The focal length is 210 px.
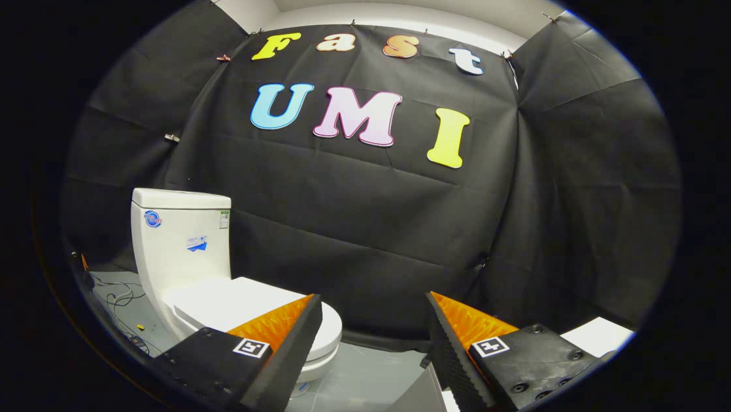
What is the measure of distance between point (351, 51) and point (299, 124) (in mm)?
604

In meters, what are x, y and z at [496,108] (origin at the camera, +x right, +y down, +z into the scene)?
(0.628, -0.547, 0.794)

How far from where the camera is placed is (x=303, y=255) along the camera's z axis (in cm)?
82.6

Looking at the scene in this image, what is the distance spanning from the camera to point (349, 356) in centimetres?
60.4

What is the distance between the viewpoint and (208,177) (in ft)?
2.930

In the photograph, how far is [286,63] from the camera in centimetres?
91.2

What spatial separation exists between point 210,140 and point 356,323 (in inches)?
50.39

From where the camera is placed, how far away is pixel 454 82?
829mm

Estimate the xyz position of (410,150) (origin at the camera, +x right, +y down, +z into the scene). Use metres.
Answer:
(0.178, -0.256, 0.820)

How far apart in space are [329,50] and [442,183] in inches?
41.89

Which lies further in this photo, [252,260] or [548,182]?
[252,260]

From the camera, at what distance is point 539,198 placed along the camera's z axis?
607 millimetres

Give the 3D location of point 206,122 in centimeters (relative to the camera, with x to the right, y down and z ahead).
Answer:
(-93.9, -55.5, 90.4)

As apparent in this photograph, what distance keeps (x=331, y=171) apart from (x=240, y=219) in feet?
1.587

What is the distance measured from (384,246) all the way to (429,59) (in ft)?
3.633

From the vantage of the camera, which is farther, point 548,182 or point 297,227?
point 297,227

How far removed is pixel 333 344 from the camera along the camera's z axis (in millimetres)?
337

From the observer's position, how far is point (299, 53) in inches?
35.93

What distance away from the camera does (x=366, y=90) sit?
2.816 ft

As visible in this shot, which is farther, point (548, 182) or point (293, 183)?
point (293, 183)

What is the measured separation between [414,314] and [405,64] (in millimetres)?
1354
